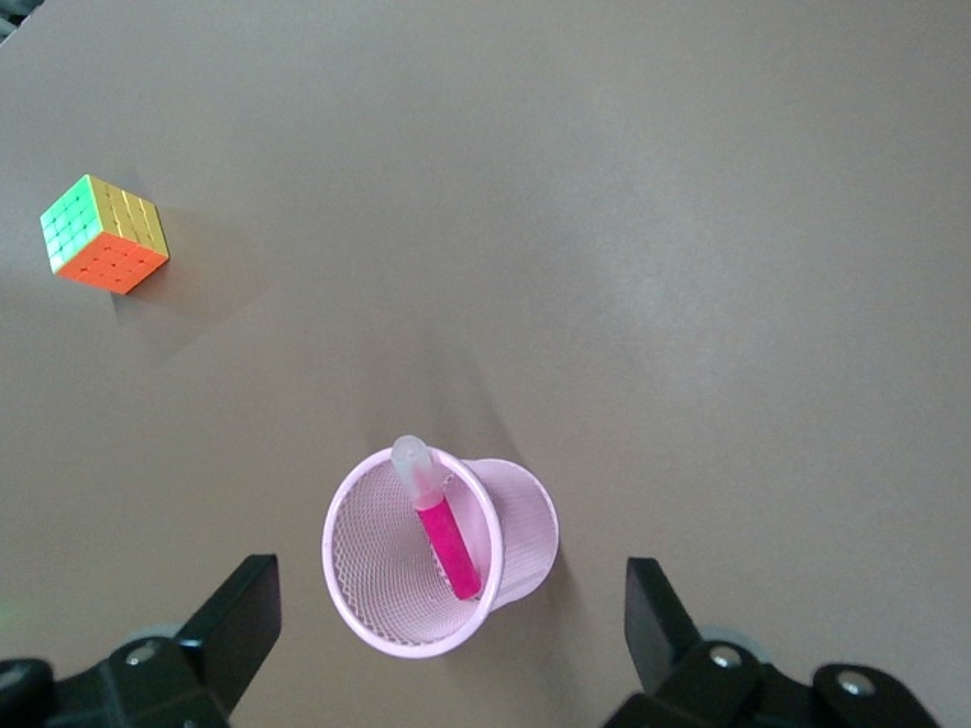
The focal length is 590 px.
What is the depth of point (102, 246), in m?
0.445
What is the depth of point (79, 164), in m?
0.556
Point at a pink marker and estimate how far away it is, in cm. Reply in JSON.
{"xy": [445, 536], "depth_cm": 28.1}
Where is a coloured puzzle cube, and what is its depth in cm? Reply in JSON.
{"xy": [103, 232], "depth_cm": 43.6}
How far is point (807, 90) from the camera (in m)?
0.313
